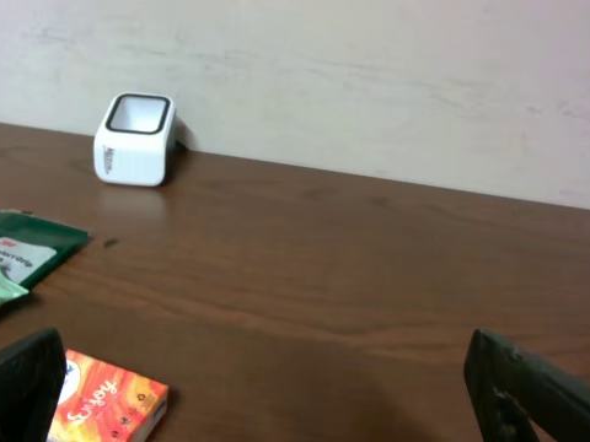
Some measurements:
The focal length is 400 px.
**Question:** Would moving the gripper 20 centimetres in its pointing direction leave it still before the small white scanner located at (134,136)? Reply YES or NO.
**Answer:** YES

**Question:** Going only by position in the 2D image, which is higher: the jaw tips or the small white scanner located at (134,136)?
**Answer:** The small white scanner located at (134,136)

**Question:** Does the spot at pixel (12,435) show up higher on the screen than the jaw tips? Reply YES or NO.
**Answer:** NO

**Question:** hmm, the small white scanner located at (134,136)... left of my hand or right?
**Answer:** Left

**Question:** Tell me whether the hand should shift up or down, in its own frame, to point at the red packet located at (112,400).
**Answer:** Down

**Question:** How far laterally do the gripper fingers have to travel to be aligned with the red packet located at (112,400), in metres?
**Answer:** Left: 0.083 metres

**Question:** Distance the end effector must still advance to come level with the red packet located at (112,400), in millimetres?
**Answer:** Roughly 87 millimetres

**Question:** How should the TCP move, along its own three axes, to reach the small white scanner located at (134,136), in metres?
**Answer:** Left: 0.156 metres, then down: 0.038 metres, then forward: 0.408 metres

